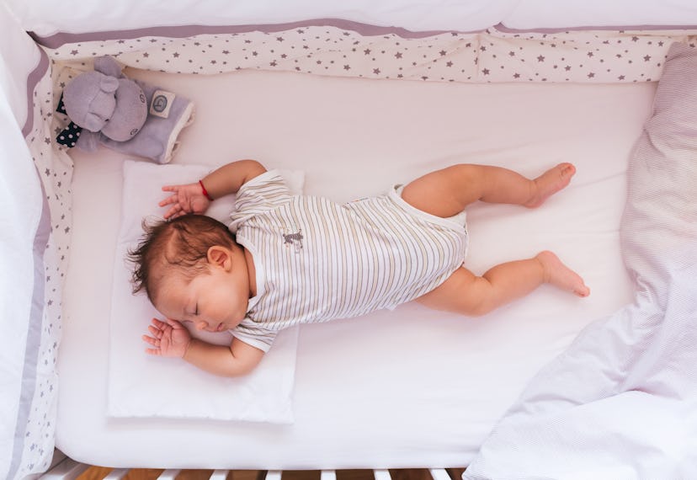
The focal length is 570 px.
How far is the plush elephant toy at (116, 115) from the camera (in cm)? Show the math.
Endpoints: (63, 89), (176, 147)
True size ≈ 25.6 cm
Size in the image = sqrt((176 - 63)^2 + (147 - 89)^2) = 127 px
Distance = focal length * true size / size in the image = 570 * 25.6 / 127 = 114.9 cm
